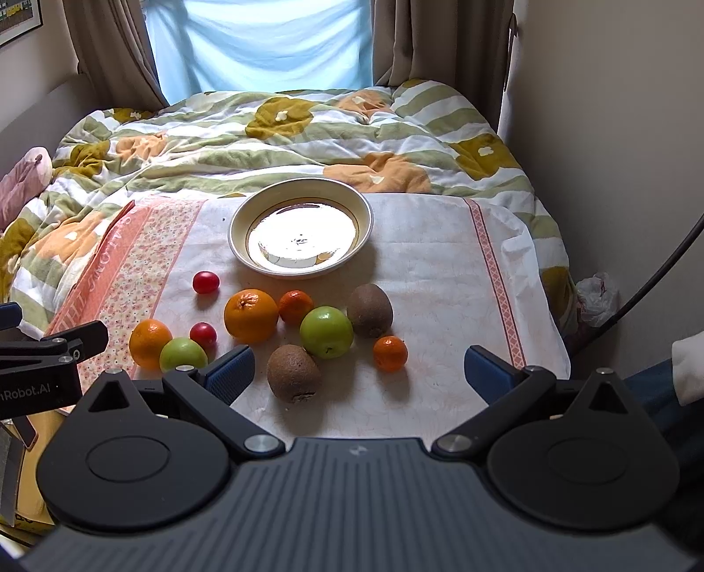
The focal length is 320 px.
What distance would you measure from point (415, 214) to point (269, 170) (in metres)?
0.541

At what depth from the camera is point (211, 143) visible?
1.012 metres

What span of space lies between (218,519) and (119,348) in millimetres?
429

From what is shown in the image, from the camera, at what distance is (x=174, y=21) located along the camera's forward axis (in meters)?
1.118

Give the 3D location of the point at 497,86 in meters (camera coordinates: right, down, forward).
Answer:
(0.647, -0.839, 1.231)

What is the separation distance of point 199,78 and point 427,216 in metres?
1.607

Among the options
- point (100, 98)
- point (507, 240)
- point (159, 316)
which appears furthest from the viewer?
point (100, 98)

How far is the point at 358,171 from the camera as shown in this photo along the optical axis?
867mm

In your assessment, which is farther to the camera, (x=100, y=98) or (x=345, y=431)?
(x=100, y=98)

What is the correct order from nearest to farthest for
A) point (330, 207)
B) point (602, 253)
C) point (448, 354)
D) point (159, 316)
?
point (448, 354) → point (159, 316) → point (330, 207) → point (602, 253)

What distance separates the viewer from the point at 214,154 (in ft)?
3.063

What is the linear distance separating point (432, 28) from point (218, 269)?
48.40 inches

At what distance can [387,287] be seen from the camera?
0.409m

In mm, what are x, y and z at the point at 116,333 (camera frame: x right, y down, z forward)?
(-330, 87, 358)

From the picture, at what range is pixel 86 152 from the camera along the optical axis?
928mm

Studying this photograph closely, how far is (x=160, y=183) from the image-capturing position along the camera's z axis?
2.982ft

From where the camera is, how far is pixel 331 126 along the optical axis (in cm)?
95.4

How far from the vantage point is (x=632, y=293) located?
0.616 meters

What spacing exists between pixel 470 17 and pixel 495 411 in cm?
152.9

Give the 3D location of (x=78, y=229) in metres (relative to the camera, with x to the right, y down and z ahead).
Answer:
(-0.892, -0.131, 0.764)

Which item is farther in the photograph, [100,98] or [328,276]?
[100,98]

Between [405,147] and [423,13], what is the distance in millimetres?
640

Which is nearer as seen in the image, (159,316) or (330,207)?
(159,316)
